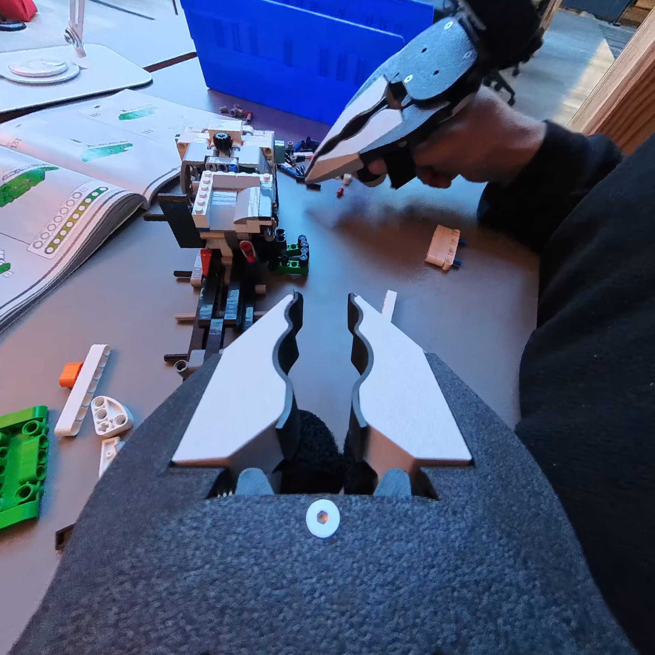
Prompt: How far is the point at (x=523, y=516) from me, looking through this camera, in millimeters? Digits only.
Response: 54

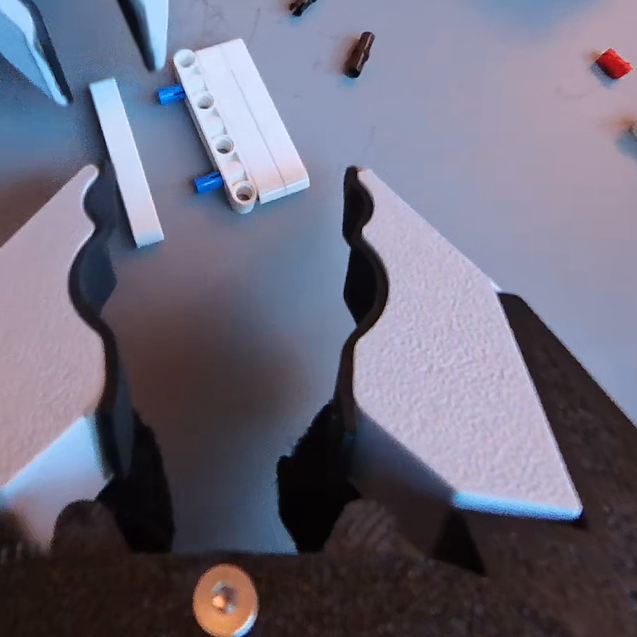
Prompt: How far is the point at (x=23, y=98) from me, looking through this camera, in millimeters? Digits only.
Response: 149

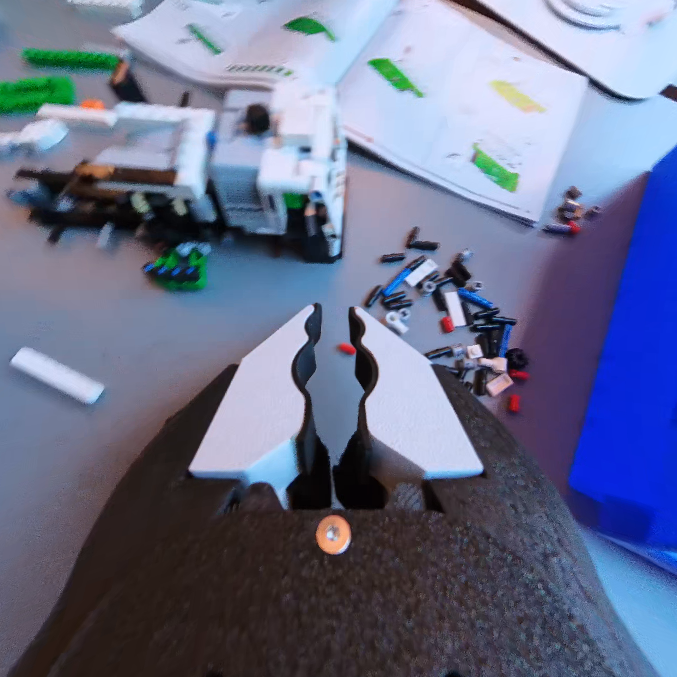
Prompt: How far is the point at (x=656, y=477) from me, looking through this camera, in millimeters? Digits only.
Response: 117

